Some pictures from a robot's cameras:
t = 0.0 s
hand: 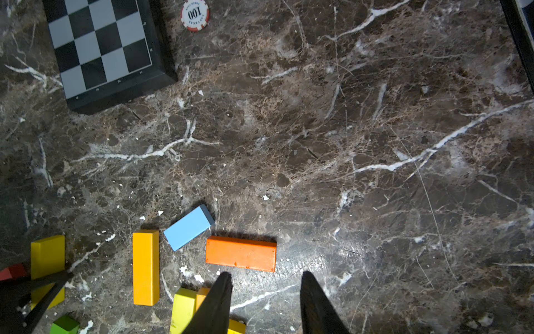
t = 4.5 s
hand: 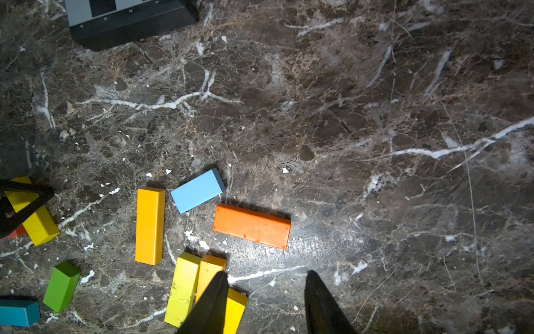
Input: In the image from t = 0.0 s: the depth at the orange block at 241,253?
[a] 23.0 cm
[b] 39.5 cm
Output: [a]
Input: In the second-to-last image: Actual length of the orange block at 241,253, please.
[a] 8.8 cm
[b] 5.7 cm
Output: [a]
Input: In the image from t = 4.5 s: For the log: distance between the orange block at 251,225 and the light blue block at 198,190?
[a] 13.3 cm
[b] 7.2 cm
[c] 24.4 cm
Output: [b]
